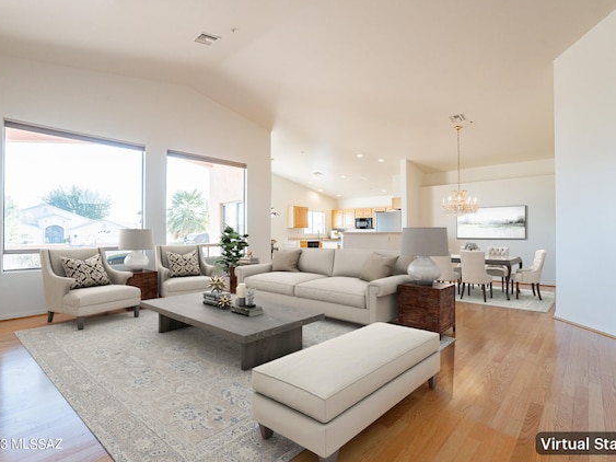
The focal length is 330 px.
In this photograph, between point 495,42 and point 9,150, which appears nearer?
point 495,42

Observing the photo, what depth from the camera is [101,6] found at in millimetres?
3627

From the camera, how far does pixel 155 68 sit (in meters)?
5.36

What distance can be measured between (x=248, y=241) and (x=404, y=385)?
5598 millimetres

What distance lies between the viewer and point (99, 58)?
4.83 meters

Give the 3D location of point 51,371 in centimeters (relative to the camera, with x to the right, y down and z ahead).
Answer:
(-204, 113, 271)

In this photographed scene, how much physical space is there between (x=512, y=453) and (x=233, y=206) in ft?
21.3

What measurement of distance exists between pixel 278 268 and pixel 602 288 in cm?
402

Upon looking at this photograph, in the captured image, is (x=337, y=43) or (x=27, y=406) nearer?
(x=27, y=406)

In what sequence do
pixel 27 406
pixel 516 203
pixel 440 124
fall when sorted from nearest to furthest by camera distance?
pixel 27 406, pixel 440 124, pixel 516 203

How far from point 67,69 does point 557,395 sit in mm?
6831

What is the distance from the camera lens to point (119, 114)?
547 cm

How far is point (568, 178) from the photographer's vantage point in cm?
405

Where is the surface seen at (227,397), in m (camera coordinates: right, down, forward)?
(-0.54, 1.13, 2.25)

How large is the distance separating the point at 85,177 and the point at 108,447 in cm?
480

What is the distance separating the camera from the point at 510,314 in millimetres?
4393

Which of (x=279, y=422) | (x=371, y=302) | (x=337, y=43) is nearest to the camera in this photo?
(x=279, y=422)

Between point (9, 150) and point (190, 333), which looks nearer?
point (190, 333)

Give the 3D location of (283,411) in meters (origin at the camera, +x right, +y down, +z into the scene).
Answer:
(-0.12, 0.88, 1.63)

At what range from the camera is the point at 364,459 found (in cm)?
162

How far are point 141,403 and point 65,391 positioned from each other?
2.16 ft

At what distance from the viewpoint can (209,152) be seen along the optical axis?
663cm

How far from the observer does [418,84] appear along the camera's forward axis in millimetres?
4872
